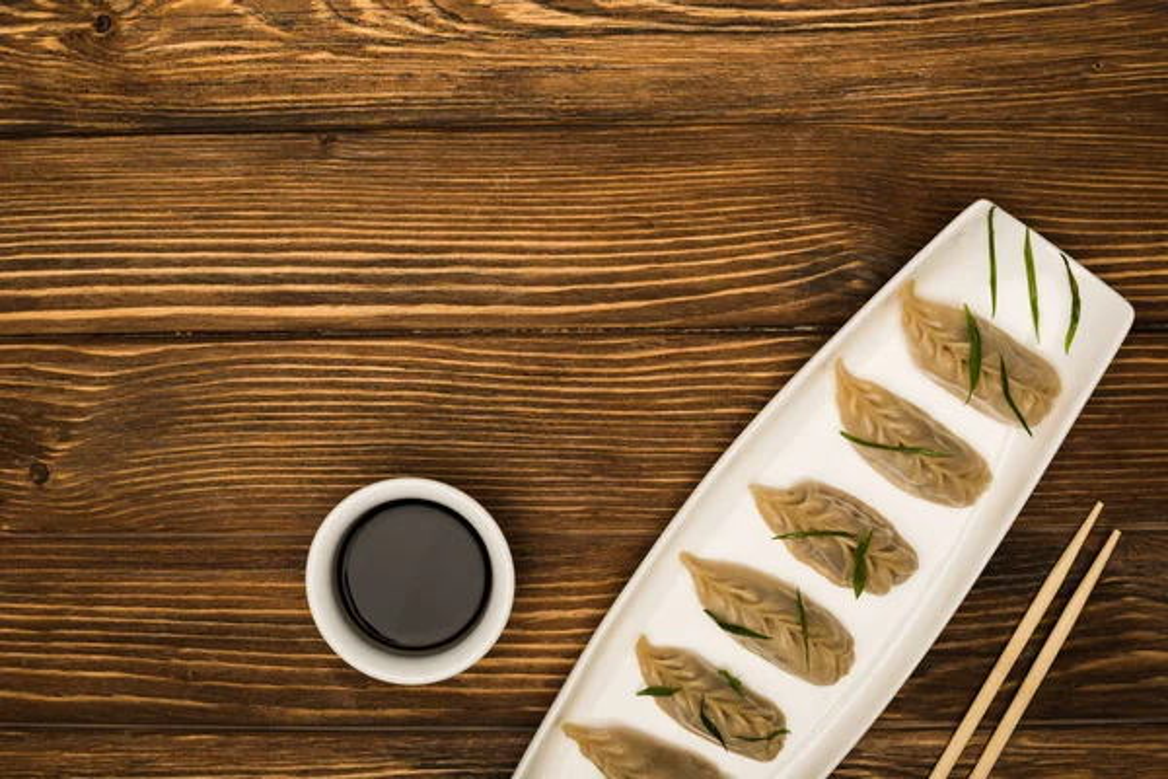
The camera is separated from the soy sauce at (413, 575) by 24.0 in.
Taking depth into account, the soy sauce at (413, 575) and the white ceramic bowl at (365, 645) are 1.6 in apart.
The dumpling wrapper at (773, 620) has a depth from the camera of 23.6 in.
